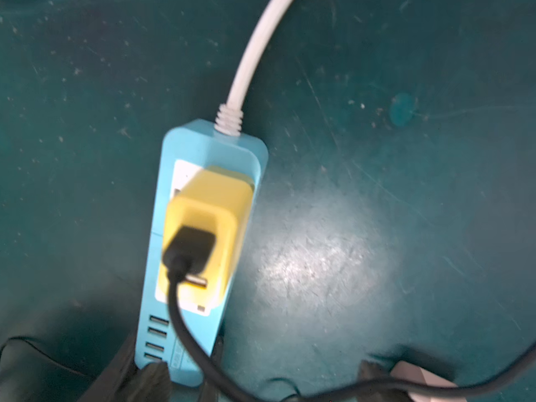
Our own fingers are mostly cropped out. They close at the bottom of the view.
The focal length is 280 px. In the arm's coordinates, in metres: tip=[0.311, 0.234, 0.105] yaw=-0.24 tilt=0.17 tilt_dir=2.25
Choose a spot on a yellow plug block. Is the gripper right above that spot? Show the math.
Yellow plug block: pixel (210, 206)
Spot straight below the gripper: (276, 249)
Error right in the image ≈ -0.021 m
Error up in the image ≈ 0.048 m
Image right, in the arm's axes = (cos(yaw), sin(yaw)) = (cos(-0.24), sin(-0.24)) = (0.971, -0.238)
Image up, in the arm's axes = (-sin(yaw), cos(yaw)) = (0.238, 0.971)
Move = error right × image right + error up × image up = -0.021 × (0.971, -0.238) + 0.048 × (0.238, 0.971) = (-0.009, 0.052) m
Goal = tip + move = (0.311, 0.234) + (-0.009, 0.052) = (0.302, 0.286) m
Length of the move = √((-0.009)² + 0.052²) = 0.053 m
Lined up (within 0.02 m)? 0.053 ≥ 0.02, so no
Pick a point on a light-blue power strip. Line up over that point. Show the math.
Light-blue power strip: pixel (196, 147)
Spot straight below the gripper: (276, 249)
Error right in the image ≈ -0.037 m
Error up in the image ≈ 0.064 m
Image right, in the arm's axes = (cos(yaw), sin(yaw)) = (cos(-0.24), sin(-0.24)) = (0.971, -0.238)
Image up, in the arm's axes = (-sin(yaw), cos(yaw)) = (0.238, 0.971)
Move = error right × image right + error up × image up = -0.037 × (0.971, -0.238) + 0.064 × (0.238, 0.971) = (-0.021, 0.071) m
Goal = tip + move = (0.311, 0.234) + (-0.021, 0.071) = (0.290, 0.305) m
Length of the move = √((-0.021)² + 0.071²) = 0.074 m
Lined up before the move (within 0.02 m)? 0.074 ≥ 0.02, so no
